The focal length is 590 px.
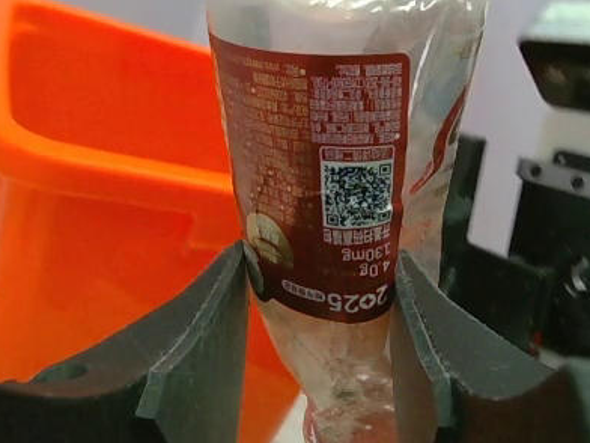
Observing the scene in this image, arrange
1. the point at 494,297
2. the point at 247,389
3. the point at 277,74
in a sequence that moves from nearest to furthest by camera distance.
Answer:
the point at 277,74 < the point at 494,297 < the point at 247,389

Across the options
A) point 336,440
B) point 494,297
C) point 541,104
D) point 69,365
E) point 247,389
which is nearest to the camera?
point 69,365

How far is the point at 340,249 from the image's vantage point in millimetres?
120

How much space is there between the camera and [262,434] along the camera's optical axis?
0.50 metres

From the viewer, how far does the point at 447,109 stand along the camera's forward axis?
11.3 centimetres

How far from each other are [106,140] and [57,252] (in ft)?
0.89

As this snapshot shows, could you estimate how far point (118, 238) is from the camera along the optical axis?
332mm

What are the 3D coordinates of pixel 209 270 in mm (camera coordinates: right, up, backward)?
(-18, -10, -129)

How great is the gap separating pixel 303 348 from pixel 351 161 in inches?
2.01

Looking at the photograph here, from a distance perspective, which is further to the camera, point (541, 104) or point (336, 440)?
point (541, 104)

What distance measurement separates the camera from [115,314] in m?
0.37

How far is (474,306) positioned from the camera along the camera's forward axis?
0.26 m

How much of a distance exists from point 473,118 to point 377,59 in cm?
72.7

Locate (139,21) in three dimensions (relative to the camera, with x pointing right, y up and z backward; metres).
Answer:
(-0.221, 0.284, -0.843)

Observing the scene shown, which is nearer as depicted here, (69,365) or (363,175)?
(69,365)

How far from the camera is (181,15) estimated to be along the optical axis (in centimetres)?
91.1

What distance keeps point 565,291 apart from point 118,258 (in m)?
0.23

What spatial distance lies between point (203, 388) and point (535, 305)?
0.18 m

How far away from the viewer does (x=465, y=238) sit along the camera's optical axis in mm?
262

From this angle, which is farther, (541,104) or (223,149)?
(541,104)

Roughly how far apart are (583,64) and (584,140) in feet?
0.12

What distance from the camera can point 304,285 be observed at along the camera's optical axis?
12.7 cm

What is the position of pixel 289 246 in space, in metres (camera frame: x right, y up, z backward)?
(-0.001, -0.005, -0.123)
